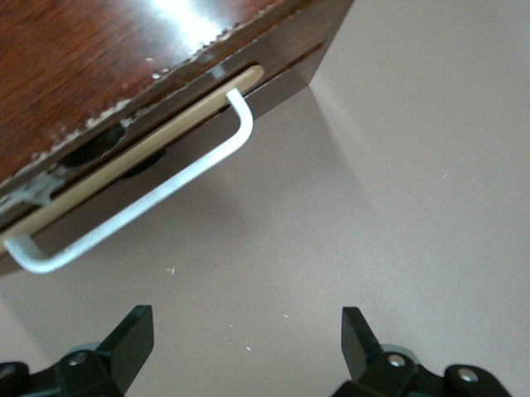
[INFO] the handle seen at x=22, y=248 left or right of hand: Left.
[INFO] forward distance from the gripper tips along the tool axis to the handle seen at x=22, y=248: 29 mm.
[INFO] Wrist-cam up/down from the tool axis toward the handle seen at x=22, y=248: Up.
